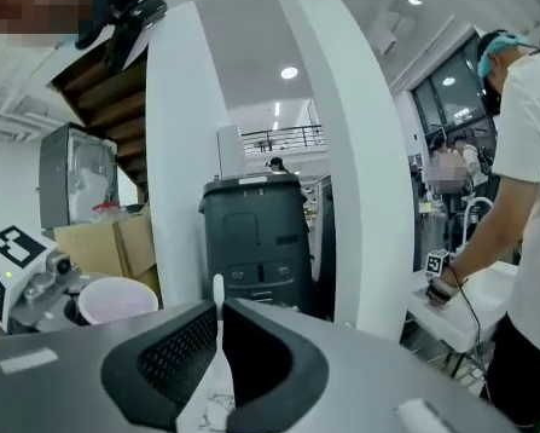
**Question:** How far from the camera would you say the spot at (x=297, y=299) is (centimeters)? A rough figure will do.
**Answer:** Maybe 93 cm.

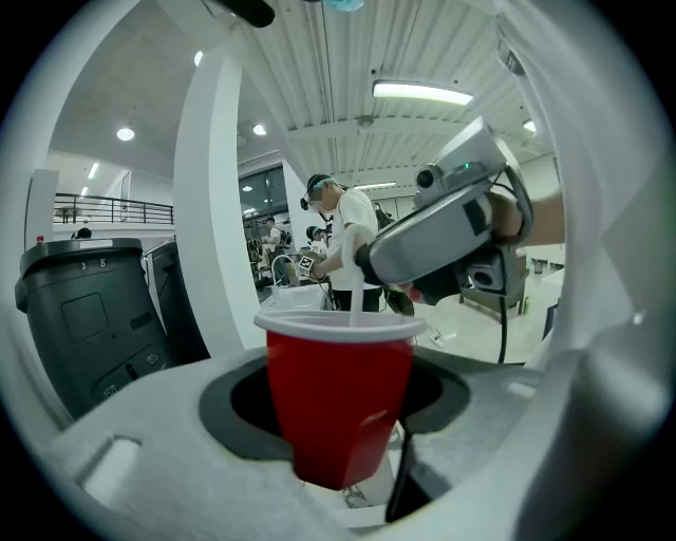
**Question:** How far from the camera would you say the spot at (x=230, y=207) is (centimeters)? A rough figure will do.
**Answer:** Maybe 59 cm.

